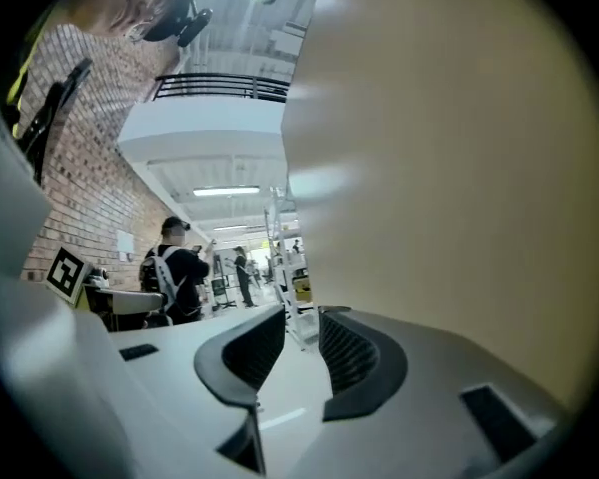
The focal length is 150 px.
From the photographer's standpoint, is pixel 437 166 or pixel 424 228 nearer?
pixel 437 166

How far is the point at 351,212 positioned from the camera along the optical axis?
0.960 feet

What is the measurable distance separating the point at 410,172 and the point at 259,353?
0.775 ft

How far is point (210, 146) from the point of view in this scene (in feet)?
4.855

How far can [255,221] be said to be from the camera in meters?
4.616

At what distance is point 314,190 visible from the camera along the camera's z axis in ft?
1.497

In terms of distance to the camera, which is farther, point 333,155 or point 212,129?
point 212,129

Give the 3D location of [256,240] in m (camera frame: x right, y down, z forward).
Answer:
(-1.327, 0.036, 4.579)

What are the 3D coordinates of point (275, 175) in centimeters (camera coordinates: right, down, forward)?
(-52.7, -139.3, 311.6)

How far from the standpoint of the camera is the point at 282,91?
191.6 cm

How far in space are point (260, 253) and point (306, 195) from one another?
4268mm

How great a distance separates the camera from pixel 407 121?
0.444 feet

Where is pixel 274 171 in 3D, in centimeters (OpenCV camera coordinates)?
(-52.7, -142.0, 296.9)

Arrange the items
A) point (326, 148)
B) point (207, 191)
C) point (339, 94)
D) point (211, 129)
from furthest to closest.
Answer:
point (207, 191) → point (211, 129) → point (326, 148) → point (339, 94)

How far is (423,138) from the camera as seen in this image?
12.5 cm

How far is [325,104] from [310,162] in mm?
180

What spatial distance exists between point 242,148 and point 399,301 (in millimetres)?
2113

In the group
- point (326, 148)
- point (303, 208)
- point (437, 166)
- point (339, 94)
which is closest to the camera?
point (437, 166)

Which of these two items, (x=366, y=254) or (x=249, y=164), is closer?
(x=366, y=254)

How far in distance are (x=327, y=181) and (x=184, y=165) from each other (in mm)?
2916

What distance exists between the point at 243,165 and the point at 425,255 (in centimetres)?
304.9

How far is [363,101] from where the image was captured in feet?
0.618

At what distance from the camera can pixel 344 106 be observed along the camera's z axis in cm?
23.5
